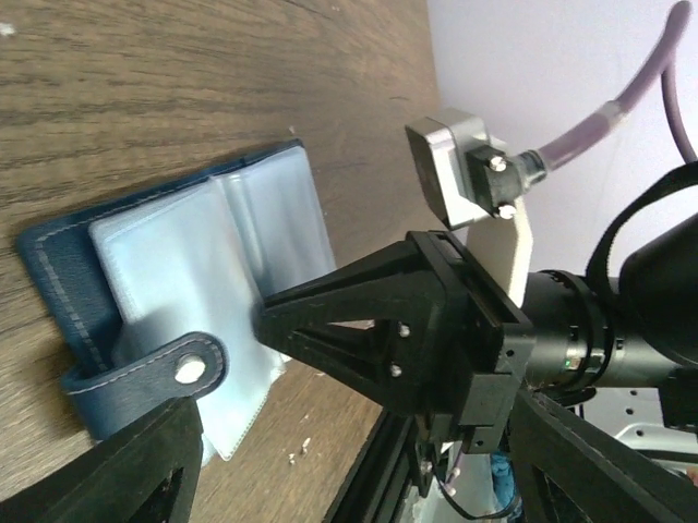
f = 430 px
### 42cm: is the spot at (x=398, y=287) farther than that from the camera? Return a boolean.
false

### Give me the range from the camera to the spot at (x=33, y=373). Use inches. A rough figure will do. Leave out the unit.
5

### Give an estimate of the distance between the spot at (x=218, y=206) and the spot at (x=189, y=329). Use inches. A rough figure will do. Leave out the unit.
2

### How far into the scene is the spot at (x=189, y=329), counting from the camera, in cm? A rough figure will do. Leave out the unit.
15

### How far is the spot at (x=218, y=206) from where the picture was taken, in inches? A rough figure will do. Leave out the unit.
7

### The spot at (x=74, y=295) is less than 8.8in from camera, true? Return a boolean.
true

